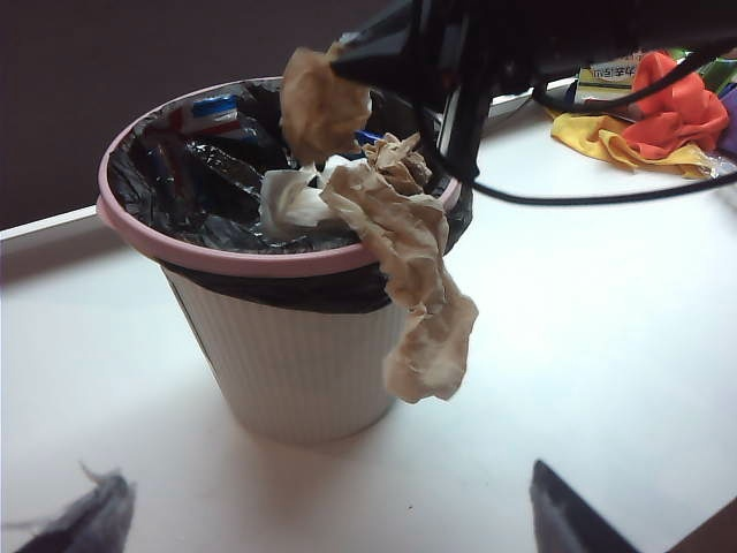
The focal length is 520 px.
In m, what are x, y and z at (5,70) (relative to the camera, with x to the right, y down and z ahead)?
(-0.412, -0.228, 0.574)

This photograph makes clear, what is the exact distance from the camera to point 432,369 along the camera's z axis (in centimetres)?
28.3

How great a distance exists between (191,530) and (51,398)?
0.217m

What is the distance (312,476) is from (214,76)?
52.1cm

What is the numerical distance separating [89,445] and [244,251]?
32.3 cm

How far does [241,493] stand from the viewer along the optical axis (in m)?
0.462

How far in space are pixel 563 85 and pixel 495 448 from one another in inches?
31.77

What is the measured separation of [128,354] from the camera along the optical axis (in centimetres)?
57.2

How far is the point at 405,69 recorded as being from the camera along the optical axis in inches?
10.59

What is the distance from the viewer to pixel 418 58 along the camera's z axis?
262 mm

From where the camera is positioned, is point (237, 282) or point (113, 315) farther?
point (113, 315)

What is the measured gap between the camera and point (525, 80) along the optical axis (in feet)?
0.827

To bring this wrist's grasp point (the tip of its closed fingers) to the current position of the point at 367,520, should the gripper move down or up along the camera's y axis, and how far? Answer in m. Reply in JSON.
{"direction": "down", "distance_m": 0.168}

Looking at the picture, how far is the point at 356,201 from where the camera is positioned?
0.979 feet

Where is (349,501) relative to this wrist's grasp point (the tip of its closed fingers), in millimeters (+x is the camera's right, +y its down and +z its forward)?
(-16, 157, 362)

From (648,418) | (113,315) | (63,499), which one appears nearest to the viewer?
(63,499)

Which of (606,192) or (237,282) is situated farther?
(606,192)

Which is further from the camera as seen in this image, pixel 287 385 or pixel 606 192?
pixel 606 192

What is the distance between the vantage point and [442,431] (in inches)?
19.92

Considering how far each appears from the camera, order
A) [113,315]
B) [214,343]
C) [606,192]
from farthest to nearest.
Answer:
1. [606,192]
2. [113,315]
3. [214,343]

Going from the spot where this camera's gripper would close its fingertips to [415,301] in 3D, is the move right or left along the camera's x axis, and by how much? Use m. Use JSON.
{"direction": "right", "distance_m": 0.030}

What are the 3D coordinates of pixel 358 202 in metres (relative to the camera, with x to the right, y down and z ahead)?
(-0.011, -0.043, 0.298)

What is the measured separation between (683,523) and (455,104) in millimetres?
416

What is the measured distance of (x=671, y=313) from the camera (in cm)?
62.1

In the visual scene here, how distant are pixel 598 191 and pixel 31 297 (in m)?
0.789

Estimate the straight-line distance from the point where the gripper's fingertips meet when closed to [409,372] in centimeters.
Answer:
18.6

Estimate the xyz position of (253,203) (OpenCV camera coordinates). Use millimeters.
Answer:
(-91, -54, 381)
